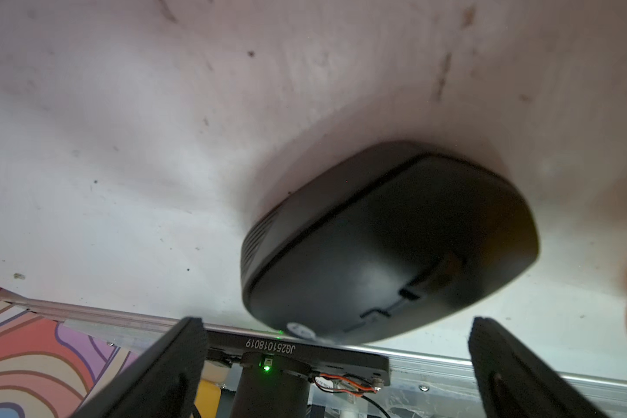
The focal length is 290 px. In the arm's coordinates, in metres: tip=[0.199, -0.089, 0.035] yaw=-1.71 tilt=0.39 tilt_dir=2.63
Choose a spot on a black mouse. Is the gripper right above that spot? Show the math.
Black mouse: at (404, 234)
Spot straight below the gripper: (344, 250)
Error right in the picture: about 0.014 m
Error up in the picture: about 0.048 m
Picture right, in the arm's axes = (cos(yaw), sin(yaw)) = (cos(-1.71), sin(-1.71)) = (-0.139, -0.990)
Picture up, in the arm's axes = (-sin(yaw), cos(yaw)) = (0.990, -0.139)
Move = error right * picture right + error up * picture up = 0.014 * (-0.139, -0.990) + 0.048 * (0.990, -0.139) = (0.046, -0.021) m
Goal = tip + move = (0.199, -0.089) + (0.046, -0.021) = (0.245, -0.110) m
Length of the move = sqrt(0.046^2 + (-0.021)^2) = 0.051 m
Lined up (within 0.02 m)? 0.051 >= 0.02, so no
